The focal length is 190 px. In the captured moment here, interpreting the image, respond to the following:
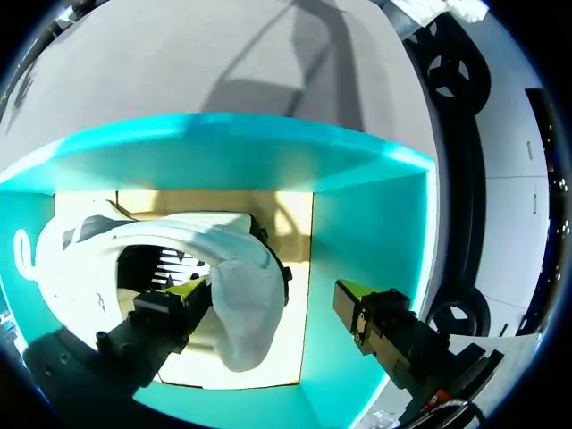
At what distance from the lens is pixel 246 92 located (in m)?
0.177

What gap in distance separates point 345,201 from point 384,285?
68 mm

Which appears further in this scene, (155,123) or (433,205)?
(433,205)

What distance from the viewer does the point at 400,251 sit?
8.0 centimetres

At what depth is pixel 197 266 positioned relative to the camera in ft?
0.412

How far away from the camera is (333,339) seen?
13.4 cm

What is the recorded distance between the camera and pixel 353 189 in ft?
0.408

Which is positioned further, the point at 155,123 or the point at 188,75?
the point at 188,75

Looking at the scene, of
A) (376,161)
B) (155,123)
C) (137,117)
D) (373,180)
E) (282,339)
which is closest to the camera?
(155,123)

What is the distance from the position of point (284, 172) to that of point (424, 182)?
68 millimetres

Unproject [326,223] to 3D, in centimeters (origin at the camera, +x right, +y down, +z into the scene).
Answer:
(4.1, 0.9, 16.3)

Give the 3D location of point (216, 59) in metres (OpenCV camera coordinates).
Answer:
(-0.078, -0.190, 0.165)

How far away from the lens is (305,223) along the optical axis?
19.4 centimetres

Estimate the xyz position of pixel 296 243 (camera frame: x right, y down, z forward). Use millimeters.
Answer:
(17, 30, 193)

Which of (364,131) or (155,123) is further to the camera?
(364,131)

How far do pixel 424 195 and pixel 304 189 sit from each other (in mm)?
112

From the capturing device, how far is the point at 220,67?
167 mm

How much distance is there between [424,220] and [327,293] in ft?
0.374

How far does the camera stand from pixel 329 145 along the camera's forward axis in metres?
0.051

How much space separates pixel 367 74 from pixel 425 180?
265 millimetres

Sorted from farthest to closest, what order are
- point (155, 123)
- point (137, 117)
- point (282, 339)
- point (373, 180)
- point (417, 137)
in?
point (417, 137) > point (282, 339) > point (137, 117) > point (373, 180) > point (155, 123)

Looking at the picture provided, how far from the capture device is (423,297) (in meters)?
0.067
